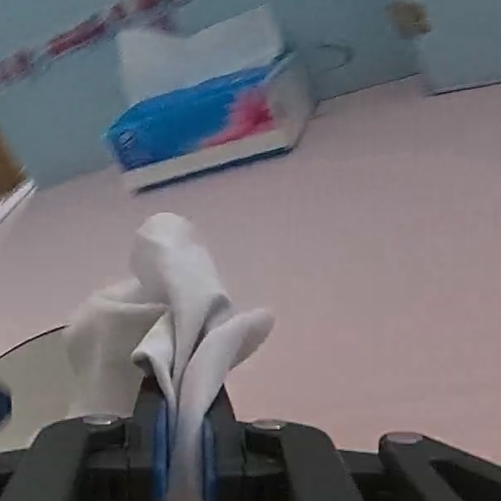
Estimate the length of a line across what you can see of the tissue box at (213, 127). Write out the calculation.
Actual size ≈ 7.0 cm
Edge pixels: (199, 82), (225, 165)
Apparent size = √((225 − 199)² + (165 − 82)²) = 87 px
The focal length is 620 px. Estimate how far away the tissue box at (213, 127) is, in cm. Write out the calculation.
Distance = focal length × actual size / apparent size = 620 × 7.0 / 87 = 49.9 cm
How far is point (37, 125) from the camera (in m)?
0.68
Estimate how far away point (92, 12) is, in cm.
58.2
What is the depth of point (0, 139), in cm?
77.0
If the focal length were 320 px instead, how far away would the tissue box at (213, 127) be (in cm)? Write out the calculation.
Distance = focal length × actual size / apparent size = 320 × 7.0 / 87 = 25.7 cm
